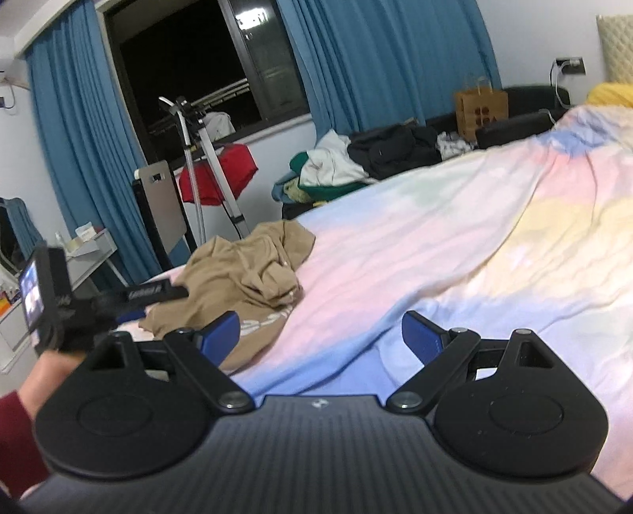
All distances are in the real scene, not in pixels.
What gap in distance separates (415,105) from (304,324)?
1.674 metres

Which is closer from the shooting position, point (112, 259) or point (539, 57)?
point (539, 57)

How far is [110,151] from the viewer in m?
1.526

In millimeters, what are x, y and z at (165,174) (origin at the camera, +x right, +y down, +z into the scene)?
(-724, -342, 1196)

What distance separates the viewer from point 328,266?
452 millimetres

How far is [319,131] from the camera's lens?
65.20 inches

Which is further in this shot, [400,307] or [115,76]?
[115,76]

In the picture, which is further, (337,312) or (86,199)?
(86,199)

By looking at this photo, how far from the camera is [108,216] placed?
1662 mm

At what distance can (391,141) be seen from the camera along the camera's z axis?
3.973 ft

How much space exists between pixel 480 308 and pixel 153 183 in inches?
47.51

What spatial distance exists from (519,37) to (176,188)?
2.174 m

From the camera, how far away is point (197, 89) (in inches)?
68.16

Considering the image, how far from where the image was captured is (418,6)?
1.328m

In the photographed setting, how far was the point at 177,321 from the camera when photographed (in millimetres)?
363

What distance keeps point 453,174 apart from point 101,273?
235.5 centimetres

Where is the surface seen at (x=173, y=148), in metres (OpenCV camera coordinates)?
(-1.155, -0.771, 1.989)

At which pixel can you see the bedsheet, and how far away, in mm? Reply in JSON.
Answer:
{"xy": [455, 245], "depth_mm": 386}
